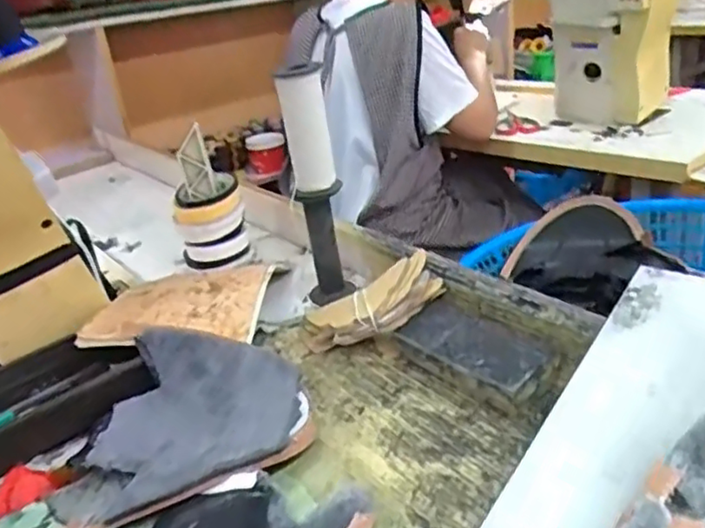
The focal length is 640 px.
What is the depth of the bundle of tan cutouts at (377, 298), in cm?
71.1
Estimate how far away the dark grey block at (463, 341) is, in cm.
64.0
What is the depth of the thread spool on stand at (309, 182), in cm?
74.7
